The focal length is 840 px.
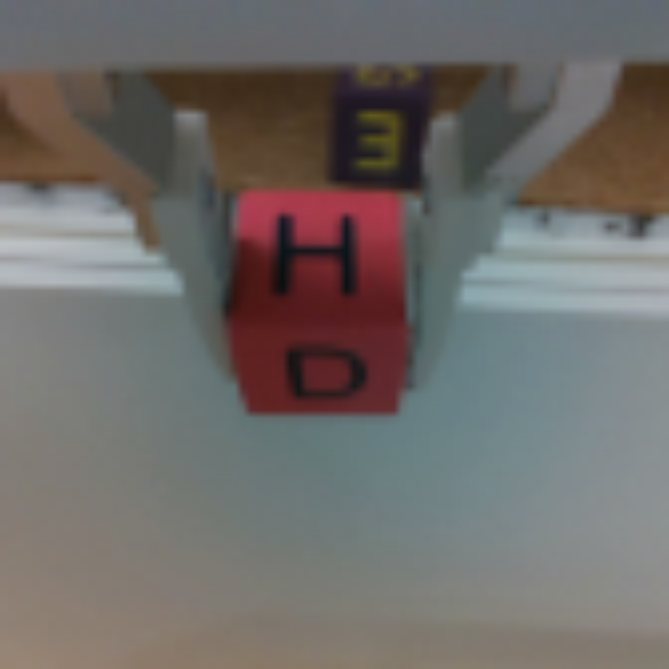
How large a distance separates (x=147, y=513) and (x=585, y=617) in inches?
7.36

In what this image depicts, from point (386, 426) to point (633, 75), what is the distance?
0.202 m

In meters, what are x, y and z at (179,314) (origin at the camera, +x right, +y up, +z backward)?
(-0.052, 0.007, -0.266)

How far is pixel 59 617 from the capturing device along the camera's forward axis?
1.145 ft

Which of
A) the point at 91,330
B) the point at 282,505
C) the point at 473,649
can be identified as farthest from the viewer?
the point at 473,649

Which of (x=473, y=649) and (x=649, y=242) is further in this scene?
(x=473, y=649)

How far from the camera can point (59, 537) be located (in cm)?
32.1

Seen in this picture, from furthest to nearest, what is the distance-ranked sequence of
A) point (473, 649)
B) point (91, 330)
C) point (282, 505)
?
point (473, 649), point (282, 505), point (91, 330)

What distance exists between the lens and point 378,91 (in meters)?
0.274

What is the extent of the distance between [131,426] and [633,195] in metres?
0.195

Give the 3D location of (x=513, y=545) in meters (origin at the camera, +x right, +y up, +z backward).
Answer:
(0.067, -0.082, -0.329)

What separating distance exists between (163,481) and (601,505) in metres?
0.163

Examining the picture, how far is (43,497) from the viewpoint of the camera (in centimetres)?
30.9

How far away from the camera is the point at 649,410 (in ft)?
0.945

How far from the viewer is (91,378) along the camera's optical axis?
27.9 cm

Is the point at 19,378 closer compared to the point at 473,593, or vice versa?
the point at 19,378

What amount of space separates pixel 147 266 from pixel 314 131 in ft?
0.325

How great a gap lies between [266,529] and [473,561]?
0.084 metres

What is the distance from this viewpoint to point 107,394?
28.2 cm

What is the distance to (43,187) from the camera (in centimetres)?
29.5

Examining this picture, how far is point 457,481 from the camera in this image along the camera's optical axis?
1.011ft

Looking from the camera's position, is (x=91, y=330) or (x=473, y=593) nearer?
(x=91, y=330)

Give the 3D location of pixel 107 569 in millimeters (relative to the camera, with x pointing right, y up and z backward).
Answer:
(-93, -93, -333)
